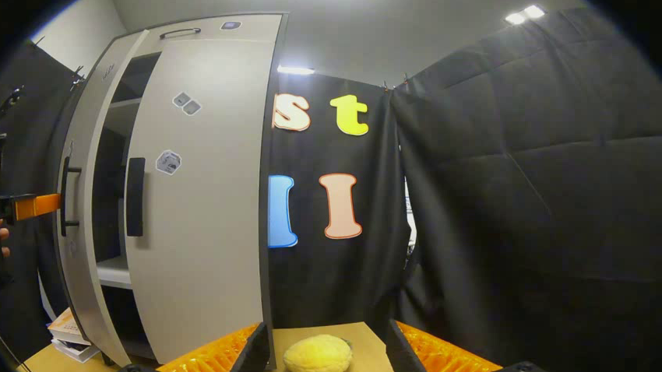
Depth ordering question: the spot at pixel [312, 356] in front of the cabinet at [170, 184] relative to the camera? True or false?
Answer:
false
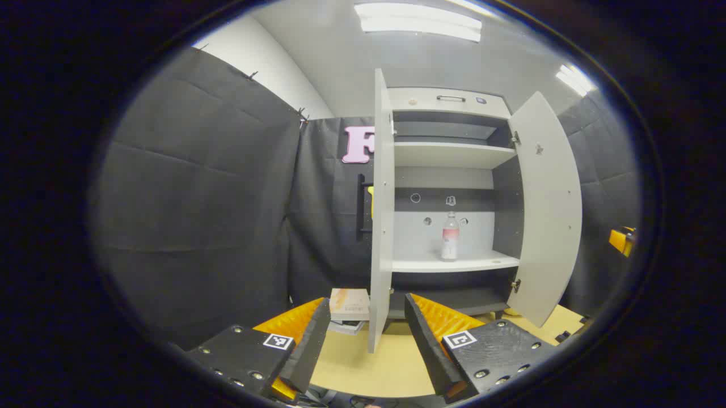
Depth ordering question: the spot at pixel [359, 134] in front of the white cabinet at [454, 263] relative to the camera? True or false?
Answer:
false
